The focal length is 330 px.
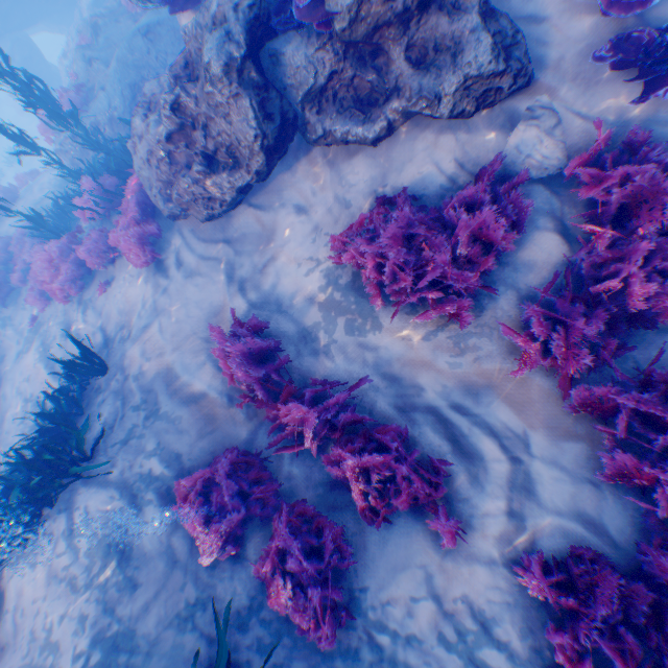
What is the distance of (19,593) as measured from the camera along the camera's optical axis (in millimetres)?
4934

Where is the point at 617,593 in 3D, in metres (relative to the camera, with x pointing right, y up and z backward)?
(2.37, -2.17, -2.79)

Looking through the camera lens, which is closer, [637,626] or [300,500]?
[637,626]

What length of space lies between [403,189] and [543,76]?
7.39 ft

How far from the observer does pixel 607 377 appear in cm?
387

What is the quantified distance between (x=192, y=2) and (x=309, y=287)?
19.1 feet

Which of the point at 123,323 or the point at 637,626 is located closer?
the point at 637,626

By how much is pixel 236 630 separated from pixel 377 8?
7586 millimetres

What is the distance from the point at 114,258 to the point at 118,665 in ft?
26.1

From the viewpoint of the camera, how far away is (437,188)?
4.80 m

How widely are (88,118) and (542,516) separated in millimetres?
16360

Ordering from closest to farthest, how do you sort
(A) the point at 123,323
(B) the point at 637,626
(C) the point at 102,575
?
(B) the point at 637,626
(C) the point at 102,575
(A) the point at 123,323

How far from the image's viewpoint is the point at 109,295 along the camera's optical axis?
27.3 feet

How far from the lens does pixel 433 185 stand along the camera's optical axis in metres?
4.82

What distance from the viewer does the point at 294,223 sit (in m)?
6.02

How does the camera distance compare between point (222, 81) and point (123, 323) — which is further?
point (123, 323)

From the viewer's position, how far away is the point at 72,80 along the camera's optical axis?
12.0 metres

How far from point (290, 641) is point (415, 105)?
267 inches

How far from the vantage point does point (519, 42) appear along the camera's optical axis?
13.7 ft

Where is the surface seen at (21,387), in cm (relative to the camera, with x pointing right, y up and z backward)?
(-837, -144, -895)

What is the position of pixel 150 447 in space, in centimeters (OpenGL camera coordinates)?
(-288, -178, -525)

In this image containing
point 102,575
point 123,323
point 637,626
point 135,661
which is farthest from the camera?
point 123,323

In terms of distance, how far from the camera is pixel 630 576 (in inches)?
124
